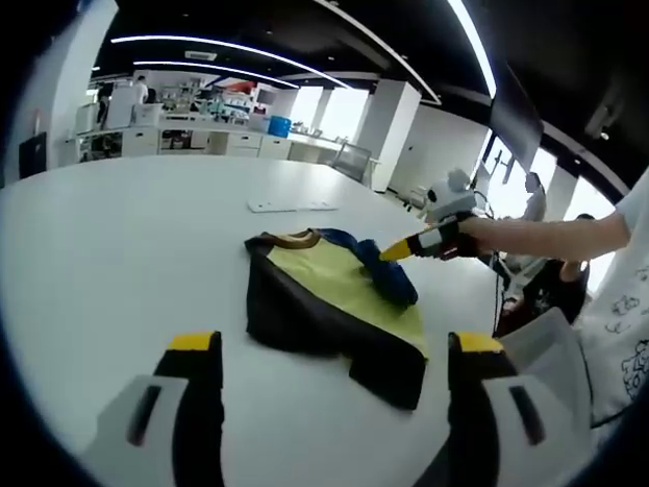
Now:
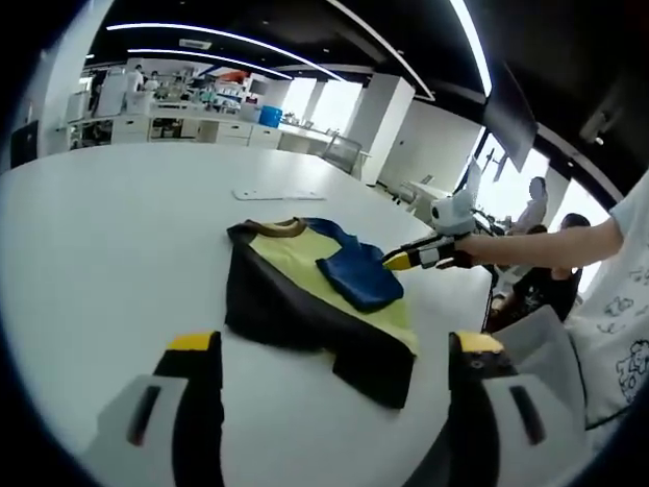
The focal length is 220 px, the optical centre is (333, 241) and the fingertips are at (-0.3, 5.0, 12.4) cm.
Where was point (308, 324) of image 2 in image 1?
[324, 331]
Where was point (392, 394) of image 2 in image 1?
[405, 396]
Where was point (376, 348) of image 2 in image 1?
[390, 353]
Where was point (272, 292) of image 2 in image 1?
[289, 301]
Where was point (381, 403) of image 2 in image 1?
[395, 404]
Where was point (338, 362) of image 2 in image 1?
[354, 366]
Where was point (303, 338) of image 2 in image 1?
[319, 344]
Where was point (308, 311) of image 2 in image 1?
[324, 318]
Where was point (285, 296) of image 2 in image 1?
[302, 305]
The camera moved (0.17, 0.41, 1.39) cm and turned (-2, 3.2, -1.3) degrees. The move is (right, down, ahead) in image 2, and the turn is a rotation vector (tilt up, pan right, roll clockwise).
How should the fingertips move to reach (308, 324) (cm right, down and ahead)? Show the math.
Same point in image 1: (324, 331)
Lens distortion: small
Without the rotation = (324, 331) rotated by (2, -3.2, 1.3) degrees = (310, 322)
Disparity in x = 310 - 308 = 2 px, too small to triangulate
Depth ≈ 23.1 cm
Right of the camera ≈ -2.7 cm
Down from the camera ≈ 9.2 cm
Offset = (right, down, depth) - fingertips = (-2.7, 9.2, 23.1) - (-0.3, 5.0, 12.4) = (-2.4, 4.2, 10.7) cm
Between the fingers? no
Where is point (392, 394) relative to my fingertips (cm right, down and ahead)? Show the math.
Same point in image 1: (405, 396)
Lens distortion: too large to triangulate
Depth ≈ 19.4 cm
Right of the camera ≈ 6.5 cm
Down from the camera ≈ 16.9 cm
Offset = (right, down, depth) - fingertips = (6.5, 16.9, 19.4) - (-0.3, 5.0, 12.4) = (6.8, 11.9, 7.0) cm
Between the fingers? no
